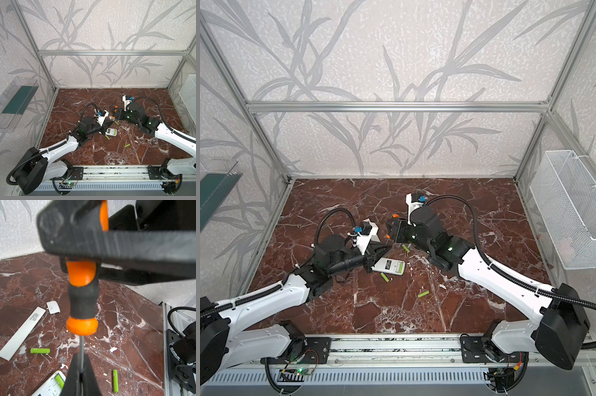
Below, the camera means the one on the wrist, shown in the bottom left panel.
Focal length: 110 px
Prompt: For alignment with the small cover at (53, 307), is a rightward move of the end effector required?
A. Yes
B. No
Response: B.

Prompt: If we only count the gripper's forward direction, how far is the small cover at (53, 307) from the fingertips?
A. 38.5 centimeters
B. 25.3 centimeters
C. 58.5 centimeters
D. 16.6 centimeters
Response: B.

